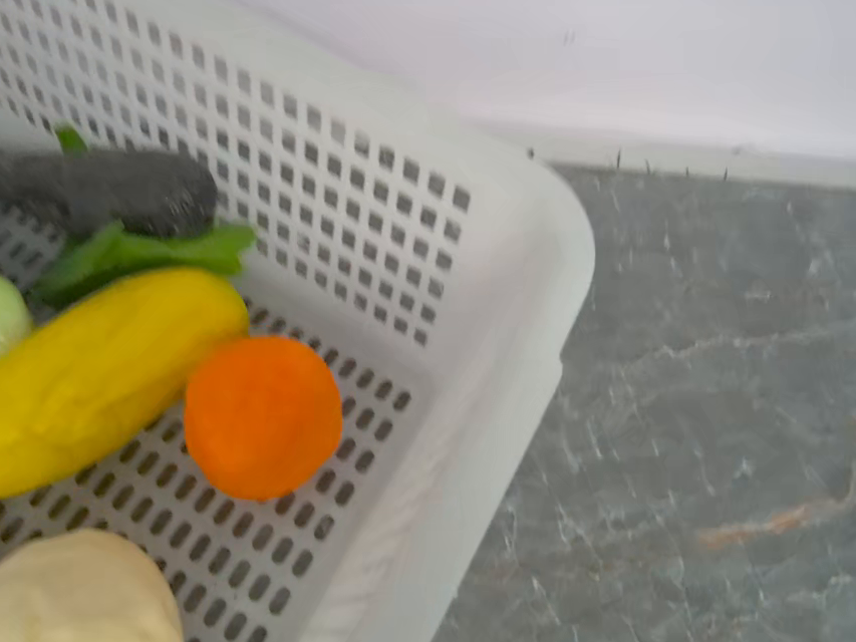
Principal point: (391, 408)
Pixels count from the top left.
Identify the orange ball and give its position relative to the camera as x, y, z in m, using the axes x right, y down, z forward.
-0.052, 0.004, 0.245
